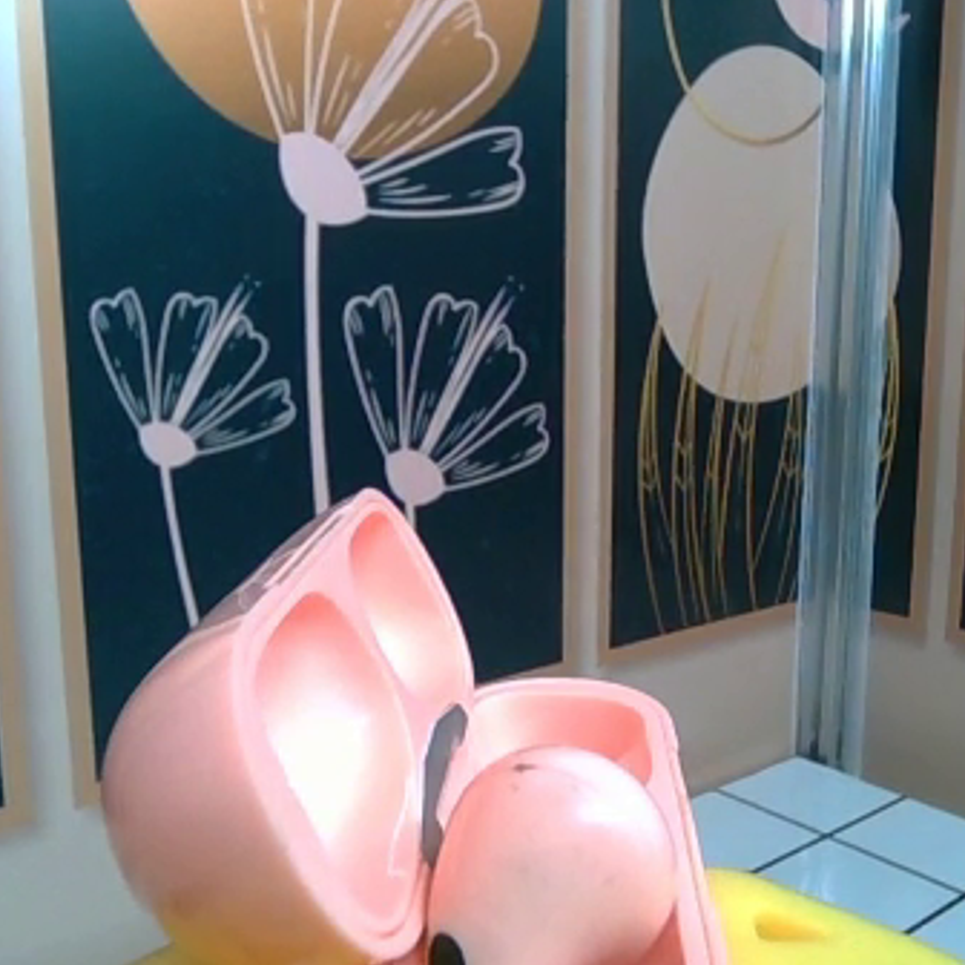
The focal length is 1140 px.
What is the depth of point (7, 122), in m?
0.492
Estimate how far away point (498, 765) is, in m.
0.073
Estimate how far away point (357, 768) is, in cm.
7.6
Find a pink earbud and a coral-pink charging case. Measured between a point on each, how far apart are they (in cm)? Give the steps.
Pink earbud: pixel (549, 891), depth: about 6.7 cm
Coral-pink charging case: pixel (271, 785), depth: about 6.1 cm
Offset across the image: about 1.7 cm
Depth offset = 6.7 - 6.1 = 0.6 cm
Straight-line distance = sqrt(offset across the image^2 + depth offset^2) = sqrt(1.7^2 + 0.6^2) = 1.8 cm
